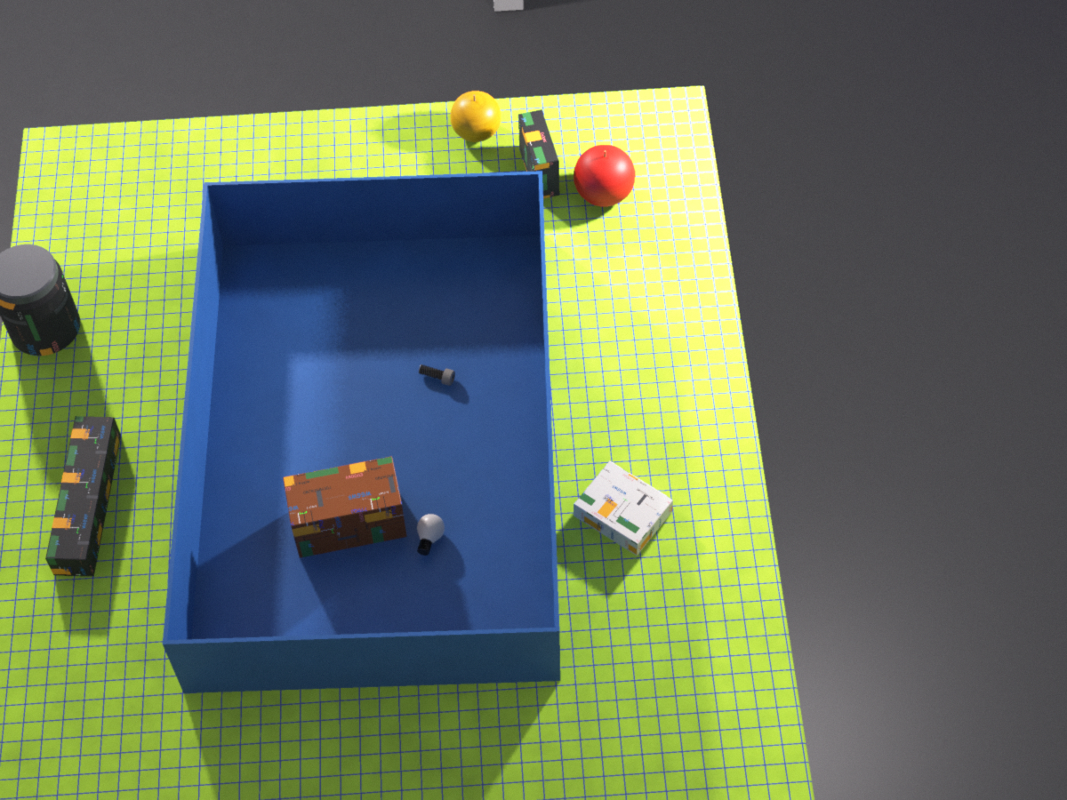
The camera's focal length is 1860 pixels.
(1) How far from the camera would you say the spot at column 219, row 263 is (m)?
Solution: 2.26 meters.
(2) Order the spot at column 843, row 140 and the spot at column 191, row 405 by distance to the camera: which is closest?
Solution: The spot at column 191, row 405.
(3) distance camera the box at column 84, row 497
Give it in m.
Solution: 2.06 meters.
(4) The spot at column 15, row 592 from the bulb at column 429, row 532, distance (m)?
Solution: 0.46 meters.
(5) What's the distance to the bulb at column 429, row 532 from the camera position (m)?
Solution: 2.04 meters.
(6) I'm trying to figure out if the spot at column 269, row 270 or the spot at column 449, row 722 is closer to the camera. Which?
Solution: The spot at column 449, row 722.
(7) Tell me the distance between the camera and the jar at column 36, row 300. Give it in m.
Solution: 2.13 meters.
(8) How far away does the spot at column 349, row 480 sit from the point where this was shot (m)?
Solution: 2.02 meters.
